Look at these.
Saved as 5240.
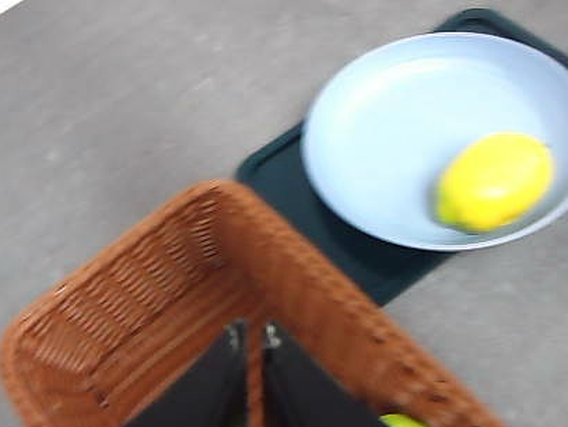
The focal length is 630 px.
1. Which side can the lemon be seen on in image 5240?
right
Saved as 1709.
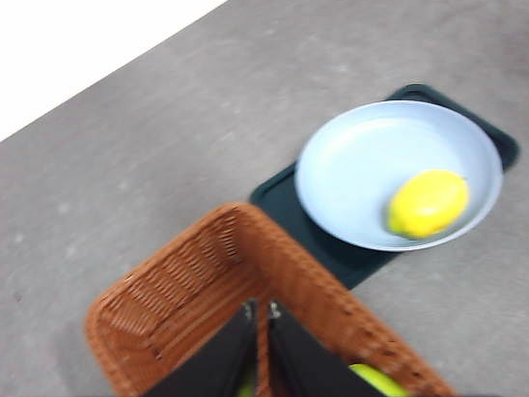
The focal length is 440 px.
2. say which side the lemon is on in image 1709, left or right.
right
